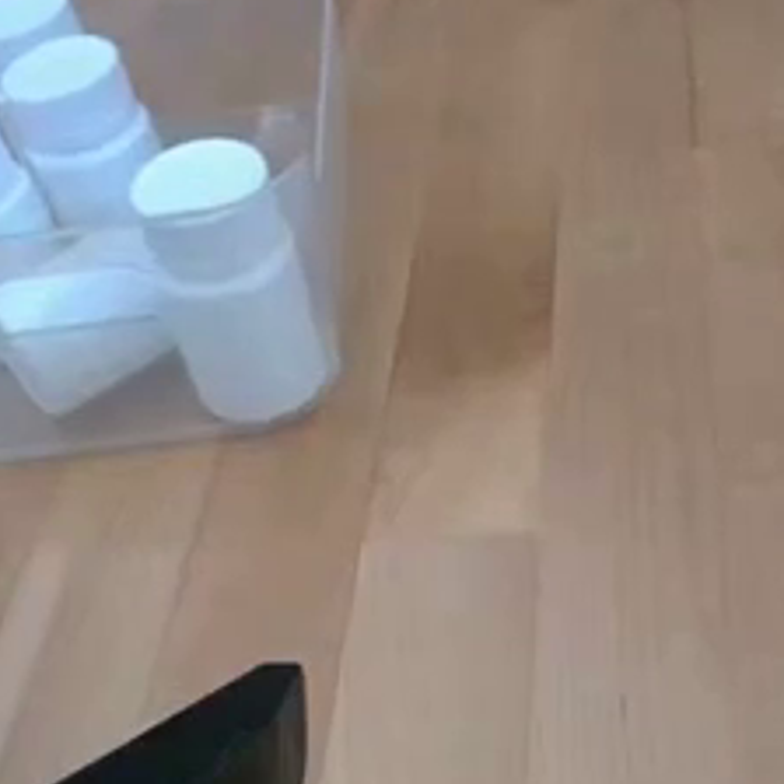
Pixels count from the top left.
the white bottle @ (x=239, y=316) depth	0.301m
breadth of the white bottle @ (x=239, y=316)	0.037m
